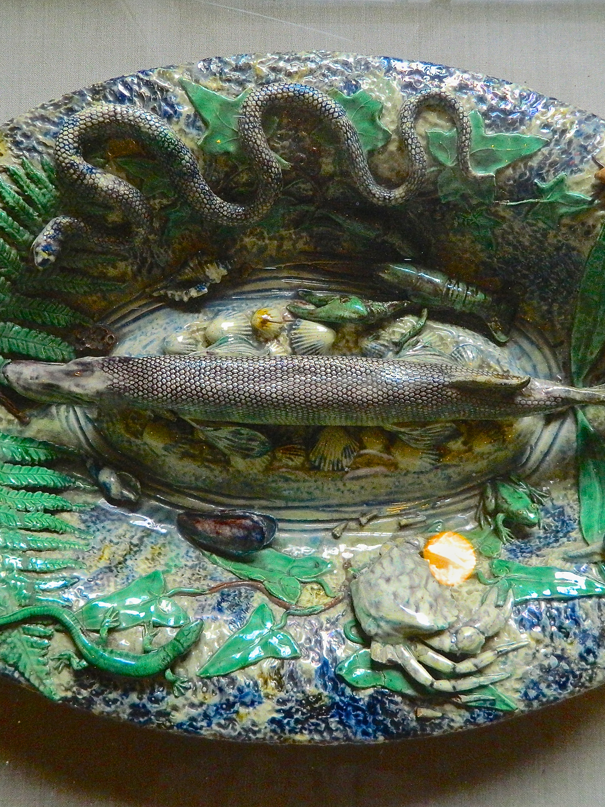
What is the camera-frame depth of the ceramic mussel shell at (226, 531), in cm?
45.2
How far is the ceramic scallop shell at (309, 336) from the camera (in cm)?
48.4
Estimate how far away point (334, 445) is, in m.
0.505
